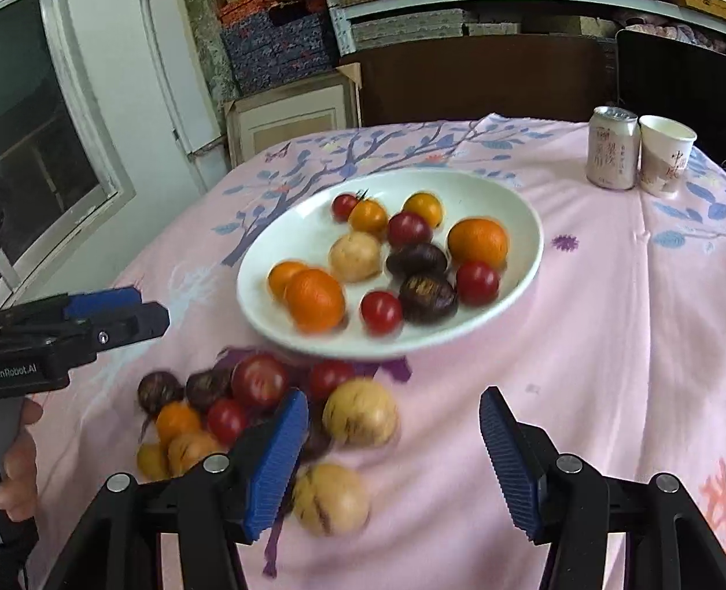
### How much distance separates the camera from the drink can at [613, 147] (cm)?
29.3 cm

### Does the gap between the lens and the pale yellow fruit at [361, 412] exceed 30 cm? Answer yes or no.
No

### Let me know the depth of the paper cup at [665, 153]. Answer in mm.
254 mm

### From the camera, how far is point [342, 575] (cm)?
13.9 cm

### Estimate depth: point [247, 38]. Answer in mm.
1215 mm

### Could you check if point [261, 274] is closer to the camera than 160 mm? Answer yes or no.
No

